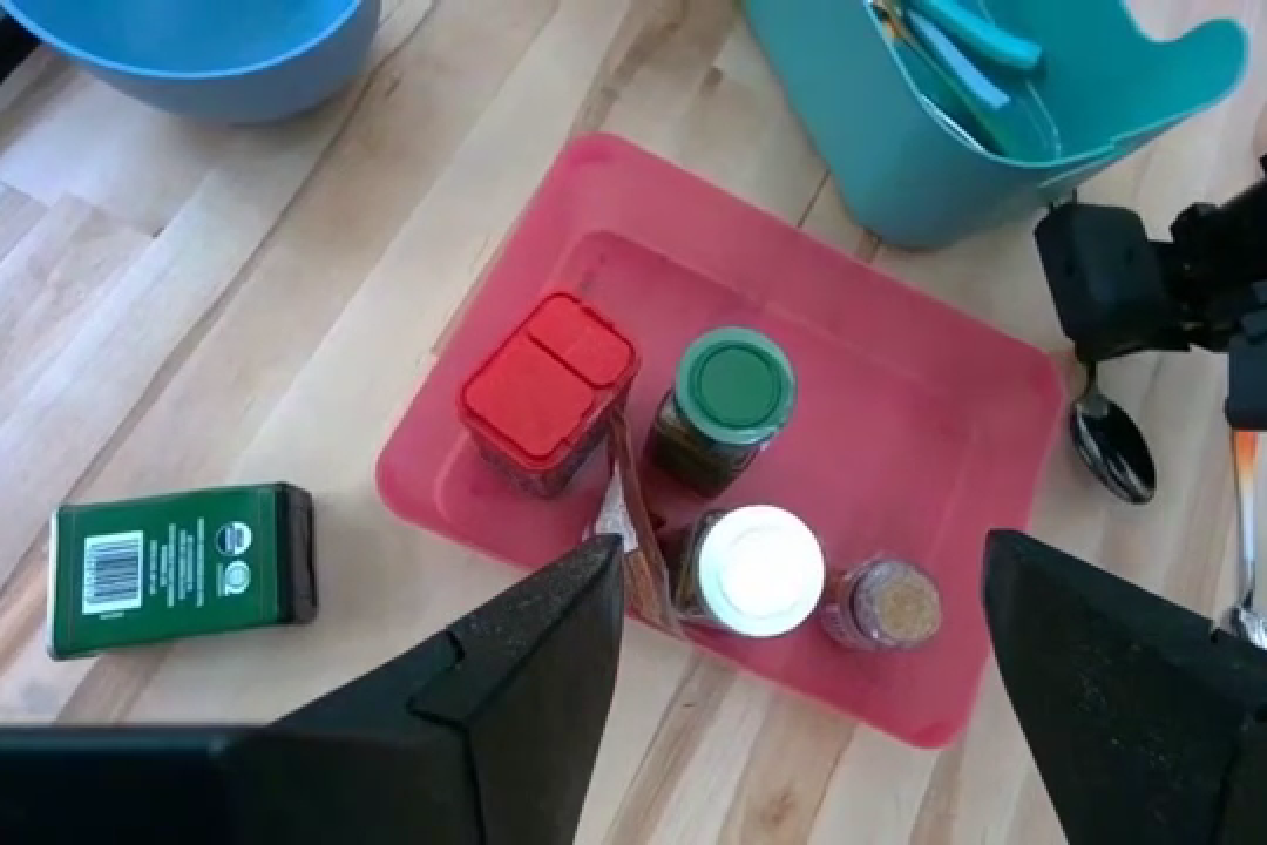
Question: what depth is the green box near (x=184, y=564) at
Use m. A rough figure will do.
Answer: about 0.29 m

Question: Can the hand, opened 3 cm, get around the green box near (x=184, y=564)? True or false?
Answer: false

